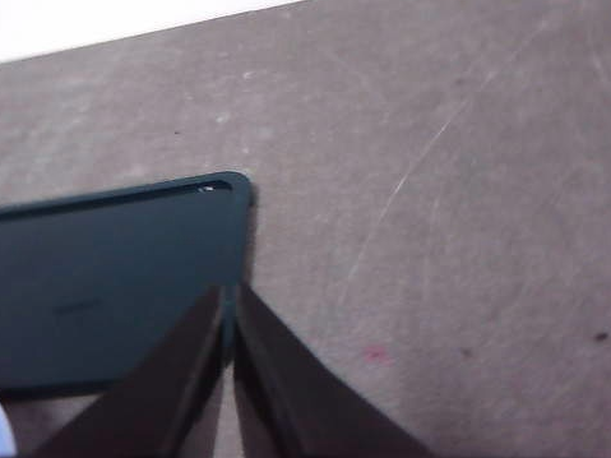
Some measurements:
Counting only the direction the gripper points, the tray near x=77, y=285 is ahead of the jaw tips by 188 millimeters.
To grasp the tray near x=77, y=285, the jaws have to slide left.
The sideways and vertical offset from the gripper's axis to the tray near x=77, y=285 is 89 millimeters left and 120 millimeters down.
